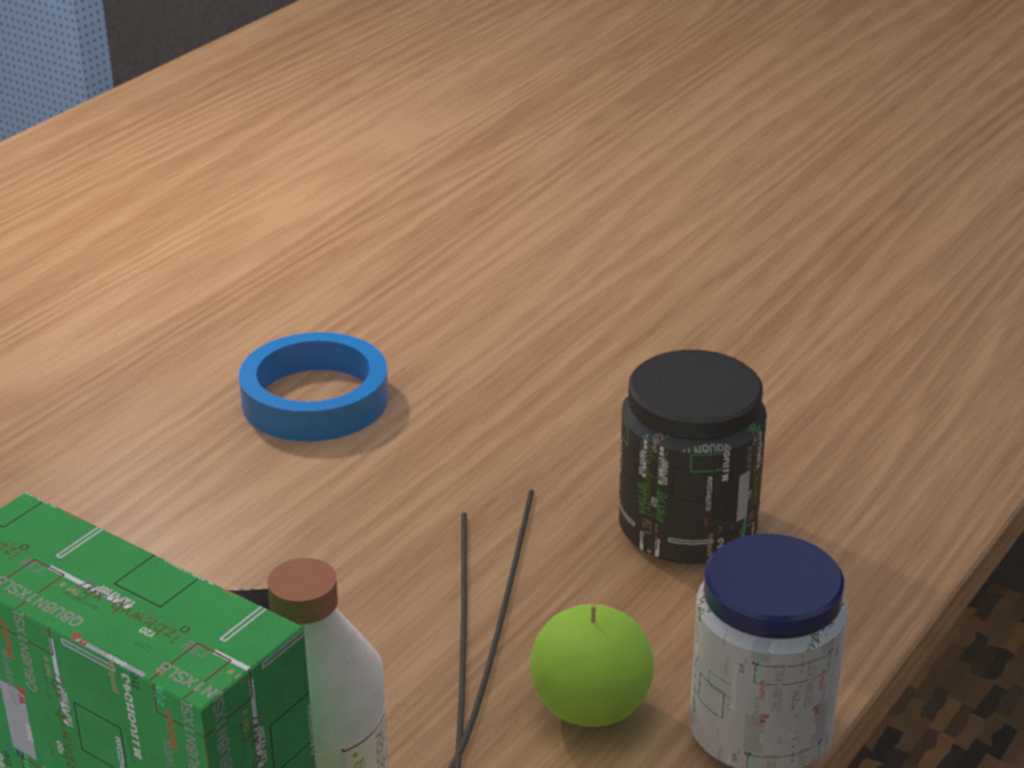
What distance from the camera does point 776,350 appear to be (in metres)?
1.307

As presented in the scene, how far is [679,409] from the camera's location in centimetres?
105.5

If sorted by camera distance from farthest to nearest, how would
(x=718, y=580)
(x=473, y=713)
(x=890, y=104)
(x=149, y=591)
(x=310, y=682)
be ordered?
1. (x=890, y=104)
2. (x=473, y=713)
3. (x=718, y=580)
4. (x=310, y=682)
5. (x=149, y=591)

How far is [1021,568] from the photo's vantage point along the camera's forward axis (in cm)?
246.7

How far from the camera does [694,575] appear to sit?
1.095m

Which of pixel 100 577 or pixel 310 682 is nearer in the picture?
pixel 100 577

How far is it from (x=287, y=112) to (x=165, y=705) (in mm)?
1020

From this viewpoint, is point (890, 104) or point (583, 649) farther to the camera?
point (890, 104)

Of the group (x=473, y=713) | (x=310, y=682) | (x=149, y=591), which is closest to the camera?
(x=149, y=591)

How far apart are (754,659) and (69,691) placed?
343 millimetres

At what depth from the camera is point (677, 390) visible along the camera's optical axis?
1072 millimetres

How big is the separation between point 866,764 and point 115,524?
131.9 cm

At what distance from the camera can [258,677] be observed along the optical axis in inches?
27.92

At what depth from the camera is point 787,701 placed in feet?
3.031

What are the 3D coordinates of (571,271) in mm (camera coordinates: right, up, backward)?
(45, 85, -1404)

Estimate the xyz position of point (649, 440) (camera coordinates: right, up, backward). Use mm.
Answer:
(79, -32, -1063)

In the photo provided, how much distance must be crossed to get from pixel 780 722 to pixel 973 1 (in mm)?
1134

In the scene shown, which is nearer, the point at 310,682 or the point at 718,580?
the point at 310,682

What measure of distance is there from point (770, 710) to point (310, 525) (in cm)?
33.8

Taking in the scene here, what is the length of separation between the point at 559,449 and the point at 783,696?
32.2 cm

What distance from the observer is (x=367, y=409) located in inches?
48.12

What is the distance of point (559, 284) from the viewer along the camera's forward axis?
1.387m

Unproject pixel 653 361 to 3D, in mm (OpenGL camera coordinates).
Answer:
(84, 13, -1098)
